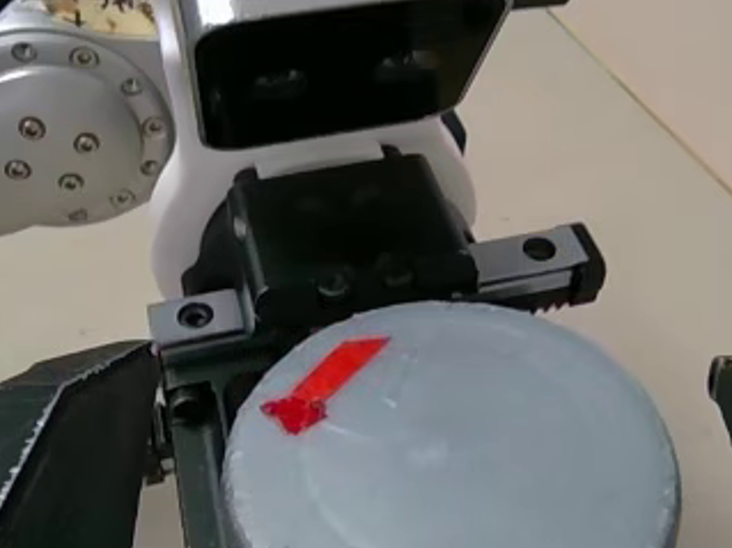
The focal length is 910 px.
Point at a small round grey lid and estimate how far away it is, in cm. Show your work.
Position in the image: (455, 542)
Opposite edges: (228, 505), (678, 505)
Span in pixels = 678 - 228 = 450 px
Real span ~ 4.4 cm
Distance = focal length * real span / span in pixels = 910 * 4.4 / 450 = 8.9 cm
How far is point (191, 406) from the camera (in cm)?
13.9
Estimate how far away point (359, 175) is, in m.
0.156
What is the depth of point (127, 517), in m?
0.085
